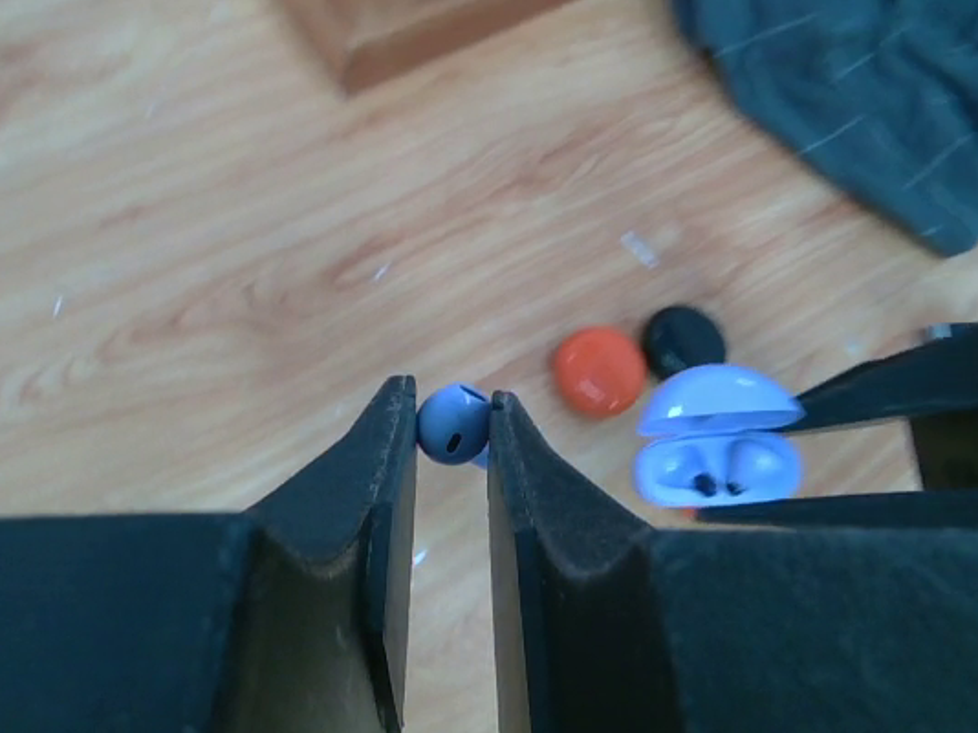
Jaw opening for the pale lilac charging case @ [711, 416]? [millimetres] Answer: 41 mm, roughly.
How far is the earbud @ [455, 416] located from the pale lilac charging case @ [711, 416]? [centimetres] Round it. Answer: About 10 cm apart.
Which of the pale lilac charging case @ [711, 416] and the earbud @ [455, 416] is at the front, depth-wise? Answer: That's the earbud.
